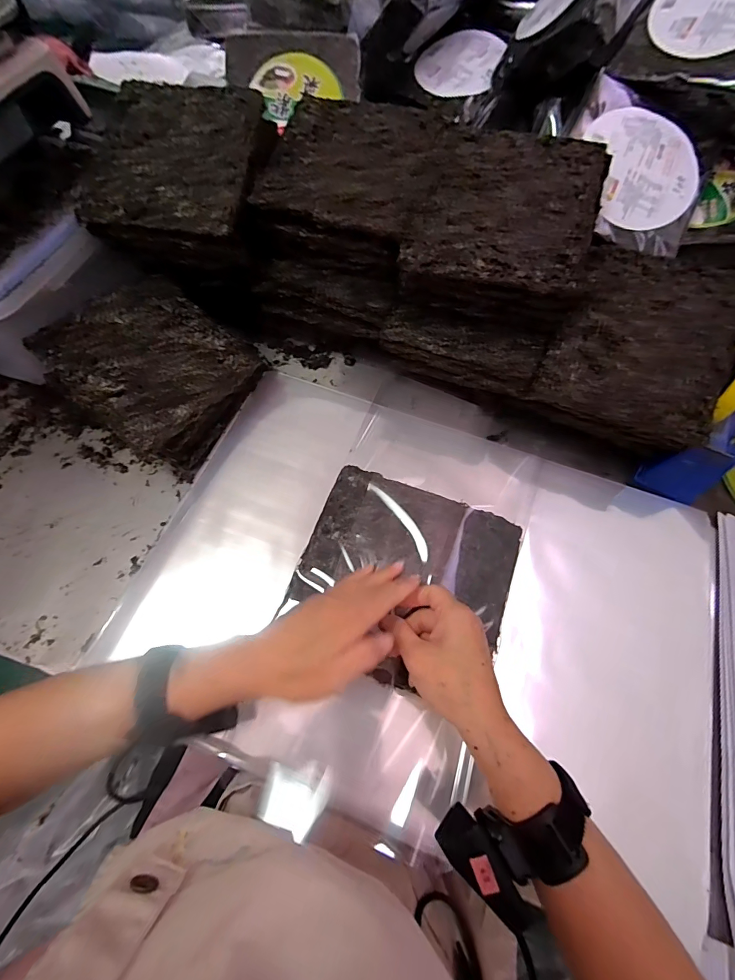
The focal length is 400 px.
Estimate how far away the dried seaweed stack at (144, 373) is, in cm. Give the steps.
Edge pixels: (30, 336), (200, 464)
Actual size: about 26.5 cm
Size in the image = sqrt((200 - 30)^2 + (464 - 336)^2) = 213 px
Depth = focal length * actual size / size in the image = 400 * 26.5 / 213 = 49.8 cm
